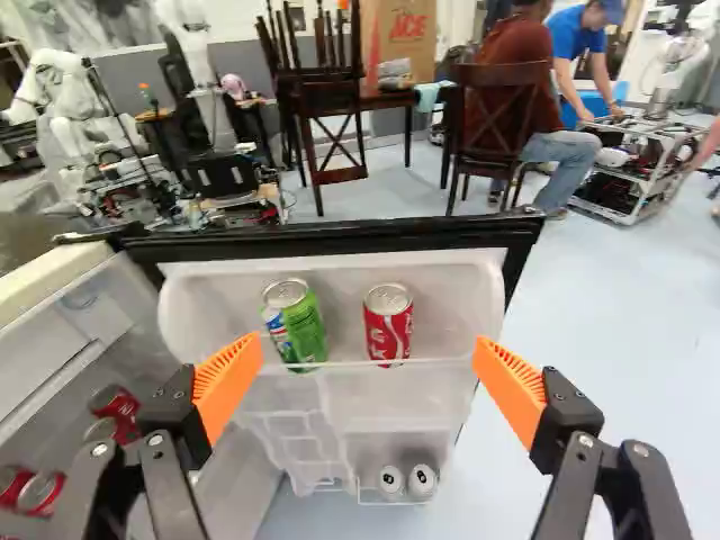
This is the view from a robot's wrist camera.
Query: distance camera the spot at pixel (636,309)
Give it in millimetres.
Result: 1208 millimetres.
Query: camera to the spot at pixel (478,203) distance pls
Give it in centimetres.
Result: 214.6 centimetres.
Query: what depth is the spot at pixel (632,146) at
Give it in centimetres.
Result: 159.1 centimetres.
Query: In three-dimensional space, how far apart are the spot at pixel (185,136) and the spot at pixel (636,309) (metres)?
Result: 3.219 metres.
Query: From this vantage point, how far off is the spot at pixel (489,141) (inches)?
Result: 59.6 inches.
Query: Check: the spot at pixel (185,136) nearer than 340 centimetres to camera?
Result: Yep.
